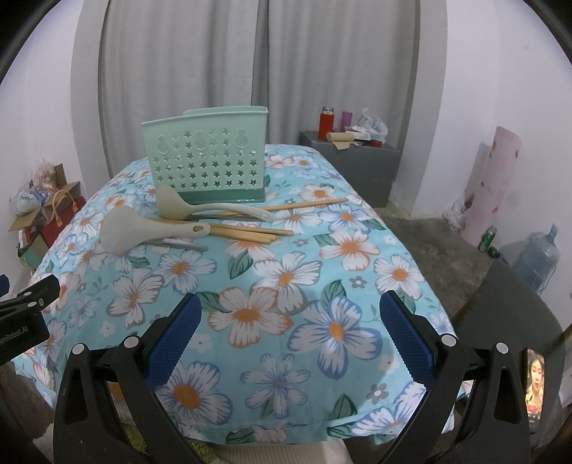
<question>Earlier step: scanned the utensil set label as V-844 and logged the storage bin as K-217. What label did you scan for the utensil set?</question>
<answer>V-844</answer>
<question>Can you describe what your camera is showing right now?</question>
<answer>I see a table covered with a blue floral cloth, holding some kitchen utensils and a green basket-like holder, with grey curtains behind it and black gripper fingers in the foreground.</answer>
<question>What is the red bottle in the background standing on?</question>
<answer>It is standing on a dark grey box-like piece of furniture.</answer>
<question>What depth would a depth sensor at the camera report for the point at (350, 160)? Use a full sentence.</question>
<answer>The camera is separated from the point at (350, 160) by 1186 mm.</answer>
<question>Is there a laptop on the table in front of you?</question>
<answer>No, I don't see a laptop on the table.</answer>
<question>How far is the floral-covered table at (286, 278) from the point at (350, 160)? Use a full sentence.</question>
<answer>distance from the floral-covered table at (286, 278) to the point at (350, 160) is roughly 1127 mm</answer>
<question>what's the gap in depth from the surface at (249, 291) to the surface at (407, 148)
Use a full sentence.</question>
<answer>In this image, the surface at (407, 148) is behind the surface at (249, 291) by roughly 1062 mm.</answer>
